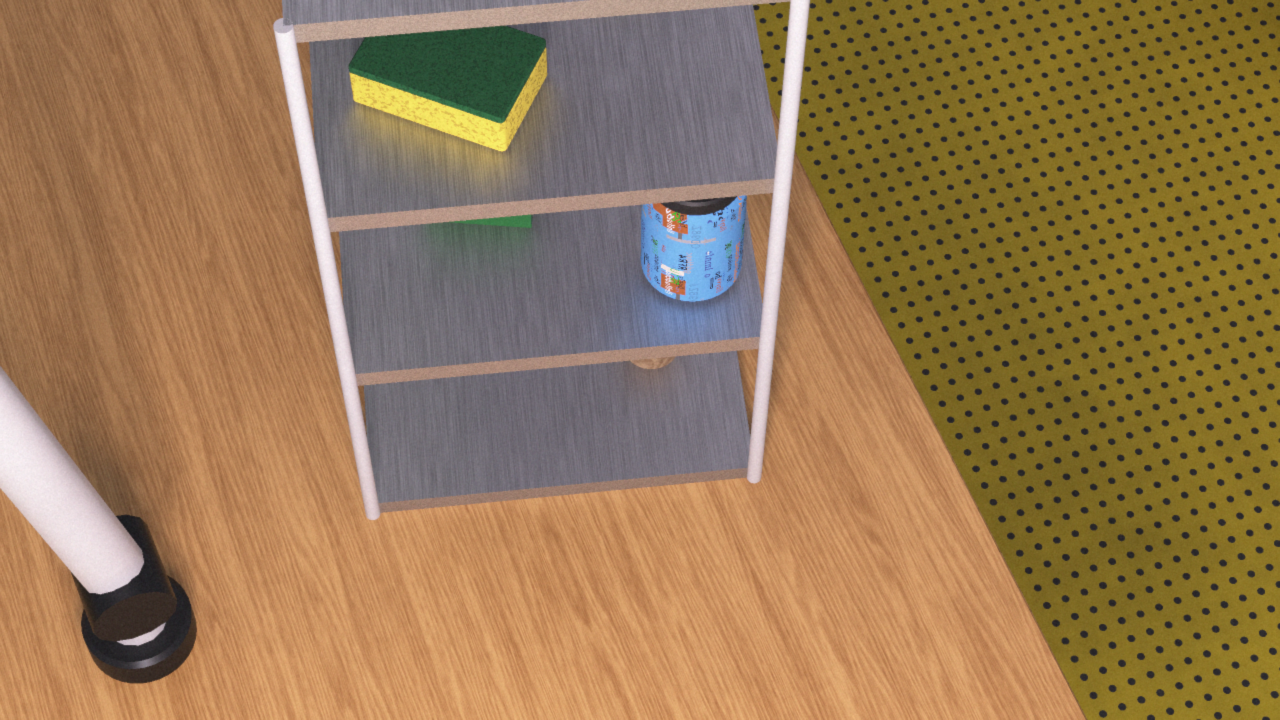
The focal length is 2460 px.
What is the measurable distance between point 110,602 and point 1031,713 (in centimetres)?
69.3

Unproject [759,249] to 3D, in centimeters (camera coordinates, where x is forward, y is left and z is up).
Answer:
(208.7, -10.2, 9.4)

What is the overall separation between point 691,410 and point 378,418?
253 millimetres

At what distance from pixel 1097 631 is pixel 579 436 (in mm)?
959

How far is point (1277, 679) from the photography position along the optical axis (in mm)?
2689

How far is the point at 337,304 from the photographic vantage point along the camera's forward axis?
66.17 inches

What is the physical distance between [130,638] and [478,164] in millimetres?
472

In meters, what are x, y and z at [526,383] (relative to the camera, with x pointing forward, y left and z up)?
(1.997, 0.092, -0.019)

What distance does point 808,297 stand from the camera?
2.062 meters

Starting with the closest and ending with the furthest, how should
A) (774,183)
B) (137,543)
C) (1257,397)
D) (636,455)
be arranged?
(774,183)
(137,543)
(636,455)
(1257,397)

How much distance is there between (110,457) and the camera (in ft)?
6.489

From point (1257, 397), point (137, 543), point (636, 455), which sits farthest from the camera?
point (1257, 397)

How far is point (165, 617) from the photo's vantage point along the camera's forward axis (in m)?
1.814

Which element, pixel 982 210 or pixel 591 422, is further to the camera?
pixel 982 210

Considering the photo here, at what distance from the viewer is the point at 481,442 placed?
196.8cm

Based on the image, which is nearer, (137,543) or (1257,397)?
(137,543)

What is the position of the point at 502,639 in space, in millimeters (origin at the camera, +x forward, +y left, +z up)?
(1897, 106, -216)

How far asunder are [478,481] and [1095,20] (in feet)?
4.954

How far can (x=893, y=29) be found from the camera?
3158 millimetres

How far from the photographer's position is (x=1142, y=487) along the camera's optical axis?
281.2 cm

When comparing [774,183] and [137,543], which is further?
[137,543]

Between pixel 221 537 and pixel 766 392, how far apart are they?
45.1cm

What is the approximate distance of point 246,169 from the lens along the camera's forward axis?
83.73 inches
